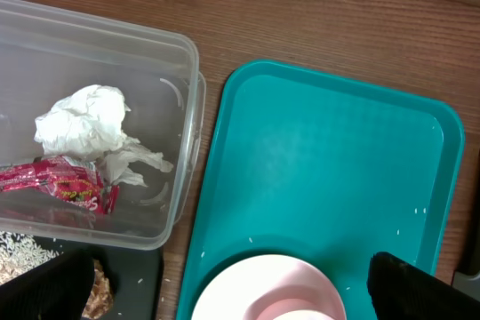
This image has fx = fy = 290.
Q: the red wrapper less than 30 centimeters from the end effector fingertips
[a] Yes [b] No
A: [a]
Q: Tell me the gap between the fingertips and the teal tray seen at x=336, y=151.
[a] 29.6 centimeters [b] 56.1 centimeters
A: [a]
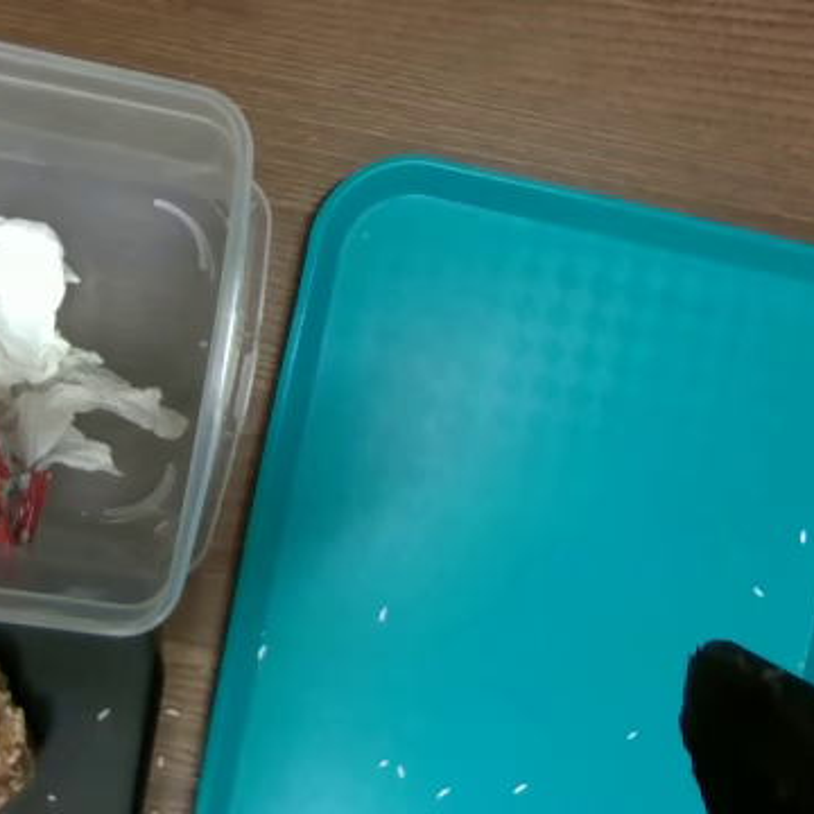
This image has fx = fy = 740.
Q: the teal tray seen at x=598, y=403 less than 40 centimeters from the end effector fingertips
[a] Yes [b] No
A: [a]
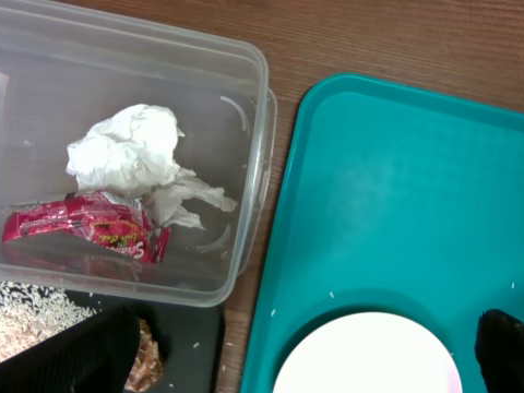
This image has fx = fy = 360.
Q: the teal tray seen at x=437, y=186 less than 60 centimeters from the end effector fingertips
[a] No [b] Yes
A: [b]
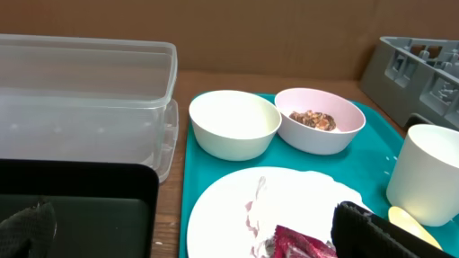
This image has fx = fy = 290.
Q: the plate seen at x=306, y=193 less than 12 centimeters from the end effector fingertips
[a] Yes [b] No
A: [b]
